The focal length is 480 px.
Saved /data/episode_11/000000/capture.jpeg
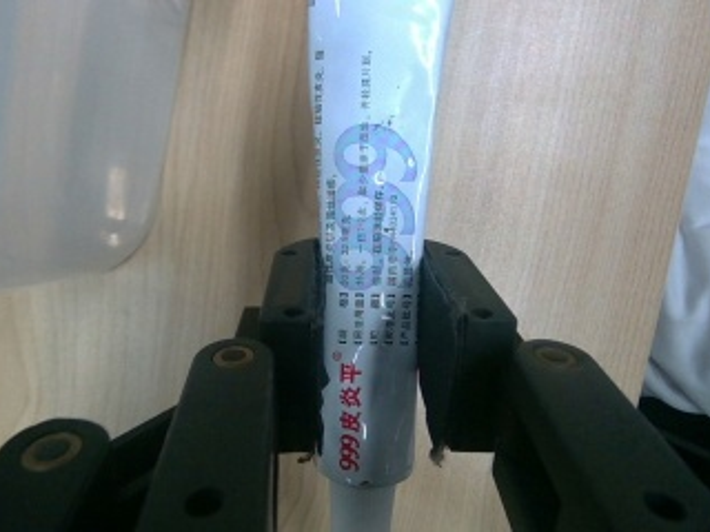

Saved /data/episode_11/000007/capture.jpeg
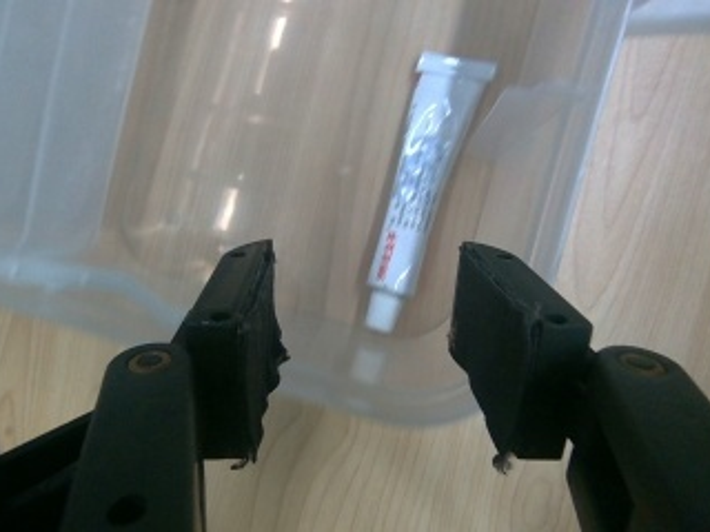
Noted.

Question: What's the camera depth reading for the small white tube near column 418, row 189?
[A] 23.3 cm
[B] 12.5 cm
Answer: A

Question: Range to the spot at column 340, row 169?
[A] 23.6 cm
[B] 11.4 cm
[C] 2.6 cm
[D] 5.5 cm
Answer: A

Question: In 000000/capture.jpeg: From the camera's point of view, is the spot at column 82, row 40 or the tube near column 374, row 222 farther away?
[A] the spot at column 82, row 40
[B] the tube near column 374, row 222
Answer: A

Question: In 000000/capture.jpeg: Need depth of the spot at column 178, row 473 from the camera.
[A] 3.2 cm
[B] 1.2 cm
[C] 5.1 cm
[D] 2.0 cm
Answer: C

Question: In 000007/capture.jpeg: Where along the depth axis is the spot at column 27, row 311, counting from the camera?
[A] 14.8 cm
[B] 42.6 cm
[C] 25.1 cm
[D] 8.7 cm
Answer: C

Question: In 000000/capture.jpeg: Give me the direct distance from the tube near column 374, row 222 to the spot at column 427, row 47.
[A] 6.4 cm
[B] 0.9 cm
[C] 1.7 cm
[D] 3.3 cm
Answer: D

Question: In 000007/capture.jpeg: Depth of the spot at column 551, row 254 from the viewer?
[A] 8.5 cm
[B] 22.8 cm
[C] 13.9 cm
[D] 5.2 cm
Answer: B

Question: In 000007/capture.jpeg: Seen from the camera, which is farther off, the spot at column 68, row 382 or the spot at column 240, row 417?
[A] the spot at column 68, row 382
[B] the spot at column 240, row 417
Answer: A

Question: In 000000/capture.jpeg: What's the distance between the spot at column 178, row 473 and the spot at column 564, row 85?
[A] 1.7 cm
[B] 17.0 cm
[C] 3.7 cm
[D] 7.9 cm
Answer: B

